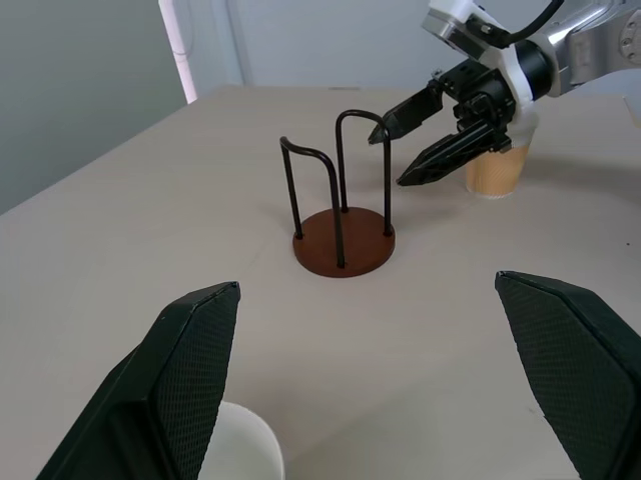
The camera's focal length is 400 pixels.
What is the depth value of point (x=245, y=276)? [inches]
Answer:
14.5 in
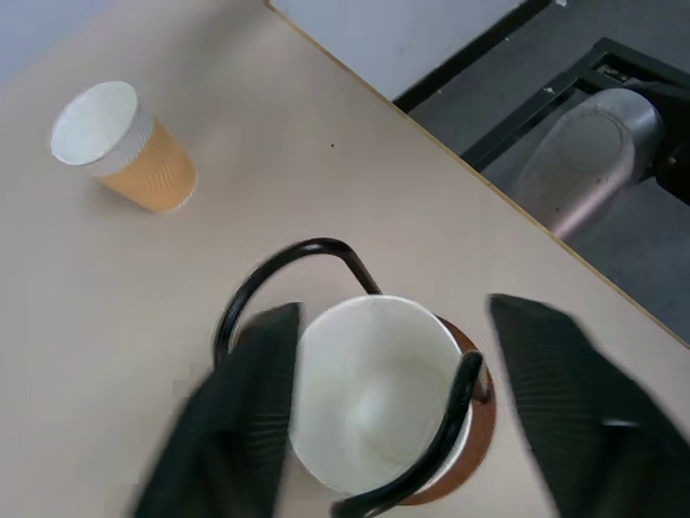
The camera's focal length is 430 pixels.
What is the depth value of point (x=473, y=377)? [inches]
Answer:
4.8 in
